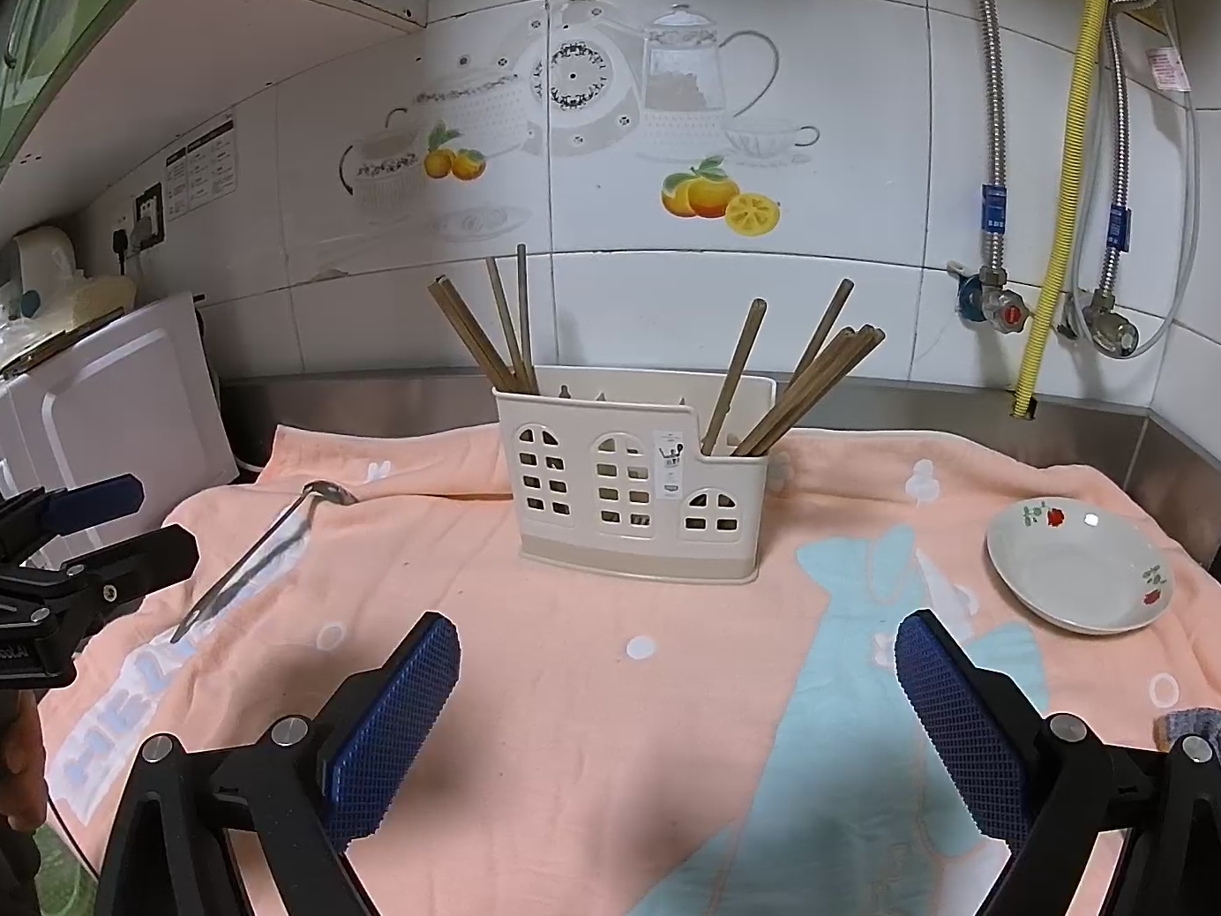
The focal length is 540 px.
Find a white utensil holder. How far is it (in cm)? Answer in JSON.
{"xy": [613, 479], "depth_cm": 36.9}
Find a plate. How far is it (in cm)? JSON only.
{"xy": [1074, 563], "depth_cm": 37.5}
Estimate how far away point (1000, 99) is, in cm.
30.0
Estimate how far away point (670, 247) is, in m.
0.435
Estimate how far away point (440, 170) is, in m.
0.413
